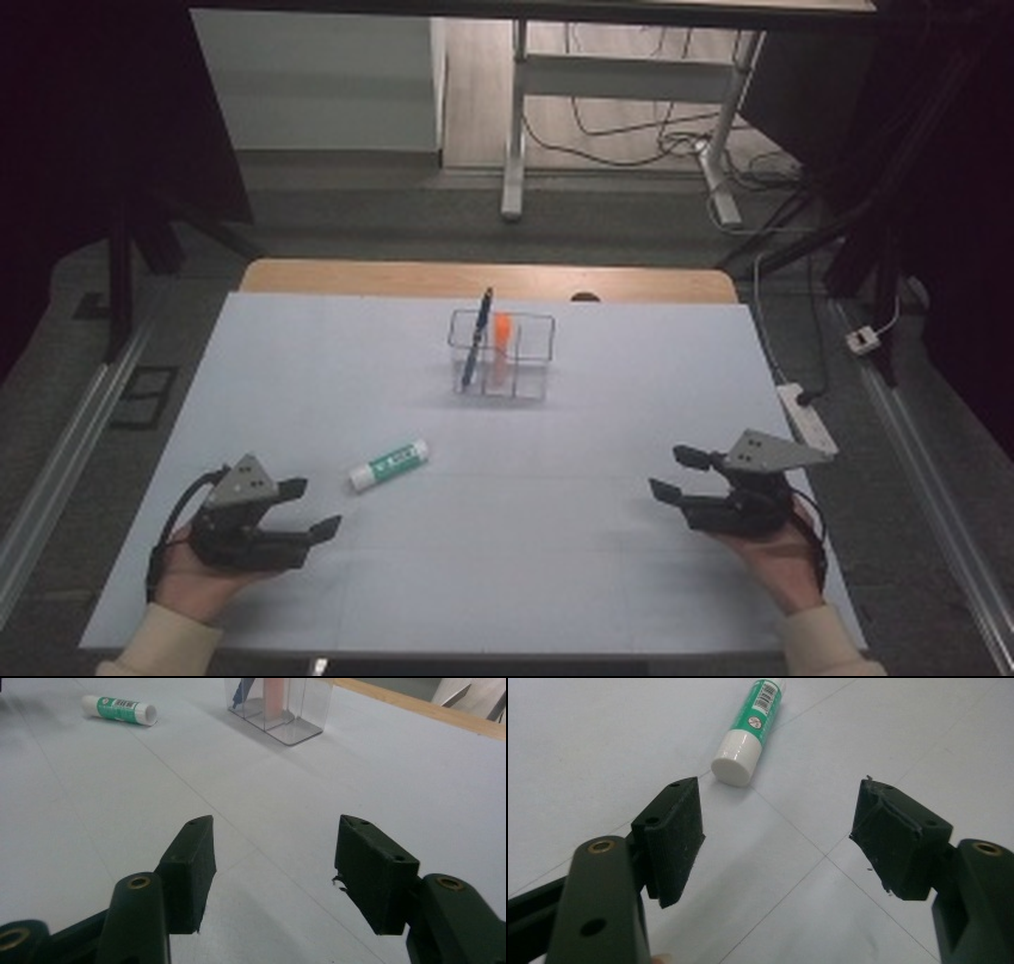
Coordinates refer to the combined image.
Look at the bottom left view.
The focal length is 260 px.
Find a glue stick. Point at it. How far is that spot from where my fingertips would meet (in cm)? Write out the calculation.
Where the fingertips would meet: at (272, 835), depth ≈ 11.2 cm
Glue stick: at (120, 709), depth ≈ 31.2 cm
Forward = object depth - fingertip depth = 31.2 - 11.2 = 20.0 cm
Right of the fingertips ≈ -16.9 cm
Down from the fingertips ≈ -14.1 cm
Straight-line distance = sqrt(forward^2 + right^2 + down^2) = sqrt(20.0^2 + (-16.9)^2 + (-14.1)^2) = 29.7 cm
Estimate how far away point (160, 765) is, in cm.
26.6
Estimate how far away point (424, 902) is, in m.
0.065
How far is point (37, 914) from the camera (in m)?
0.161
